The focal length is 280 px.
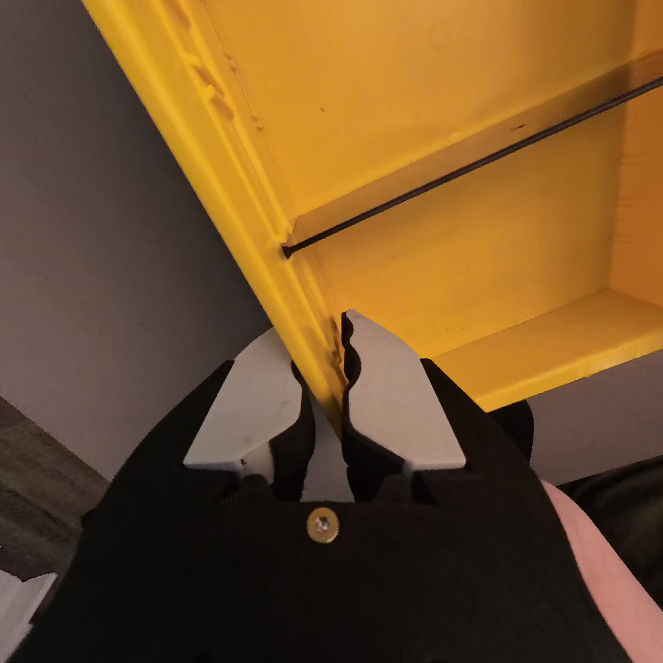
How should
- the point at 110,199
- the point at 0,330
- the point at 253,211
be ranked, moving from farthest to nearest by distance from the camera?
1. the point at 0,330
2. the point at 110,199
3. the point at 253,211

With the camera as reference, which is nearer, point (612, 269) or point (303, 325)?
point (303, 325)

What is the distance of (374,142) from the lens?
0.460ft

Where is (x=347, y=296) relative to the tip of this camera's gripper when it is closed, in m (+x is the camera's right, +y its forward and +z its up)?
(0.011, 0.033, 0.013)

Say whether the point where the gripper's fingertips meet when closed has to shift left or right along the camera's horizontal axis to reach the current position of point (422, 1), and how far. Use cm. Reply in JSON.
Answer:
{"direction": "right", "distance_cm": 3.9}

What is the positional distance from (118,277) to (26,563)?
238.5cm

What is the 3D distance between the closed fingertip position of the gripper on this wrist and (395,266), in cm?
5.8

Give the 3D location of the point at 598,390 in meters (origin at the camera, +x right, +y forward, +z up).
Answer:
(0.245, 0.256, -0.054)

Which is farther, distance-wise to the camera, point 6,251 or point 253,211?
point 6,251

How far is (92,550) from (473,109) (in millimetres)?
209

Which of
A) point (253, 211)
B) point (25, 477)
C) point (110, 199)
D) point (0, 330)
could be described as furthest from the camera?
point (25, 477)

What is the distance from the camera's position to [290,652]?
0.037 m

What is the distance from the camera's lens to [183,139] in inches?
2.39

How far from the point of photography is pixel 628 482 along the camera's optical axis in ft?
1.154

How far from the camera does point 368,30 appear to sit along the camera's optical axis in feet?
0.396

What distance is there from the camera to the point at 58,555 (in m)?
1.493

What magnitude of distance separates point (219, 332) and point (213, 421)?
124 millimetres

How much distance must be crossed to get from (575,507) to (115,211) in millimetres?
403

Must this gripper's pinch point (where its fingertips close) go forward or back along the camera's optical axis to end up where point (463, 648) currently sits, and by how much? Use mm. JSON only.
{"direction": "back", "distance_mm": 106}

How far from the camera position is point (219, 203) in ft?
0.222

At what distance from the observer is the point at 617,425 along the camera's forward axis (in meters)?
0.282

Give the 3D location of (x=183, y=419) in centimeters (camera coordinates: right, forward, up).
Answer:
(-4.0, 7.4, -2.3)

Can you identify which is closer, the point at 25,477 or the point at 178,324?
the point at 178,324

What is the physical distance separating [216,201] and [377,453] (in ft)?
0.237

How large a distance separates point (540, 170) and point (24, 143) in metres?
0.262

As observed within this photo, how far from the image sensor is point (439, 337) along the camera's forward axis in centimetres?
20.0

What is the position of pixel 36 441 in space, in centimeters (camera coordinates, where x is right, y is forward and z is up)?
(-118.3, 111.7, -44.1)
